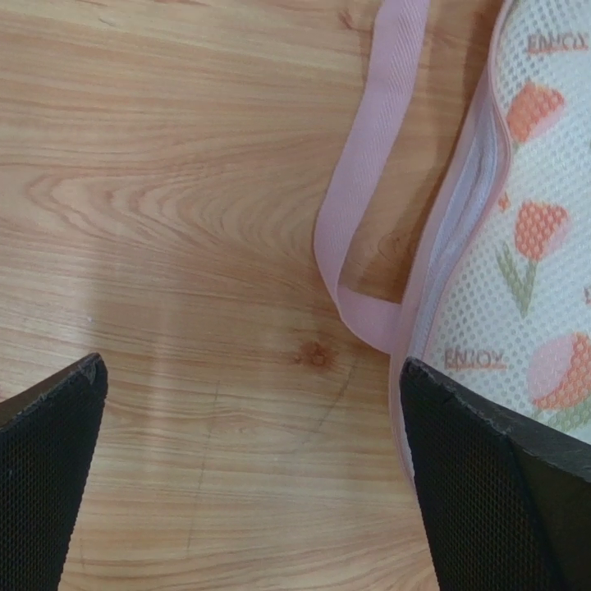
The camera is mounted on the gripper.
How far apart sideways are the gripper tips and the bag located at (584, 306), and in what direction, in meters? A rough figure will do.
It comes to 0.12 meters right.

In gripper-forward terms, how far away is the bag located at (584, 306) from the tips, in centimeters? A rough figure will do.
4 centimeters or so.

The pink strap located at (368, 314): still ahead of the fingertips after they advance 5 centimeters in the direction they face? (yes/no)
Yes

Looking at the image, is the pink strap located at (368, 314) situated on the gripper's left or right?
Right for the pink strap located at (368, 314).

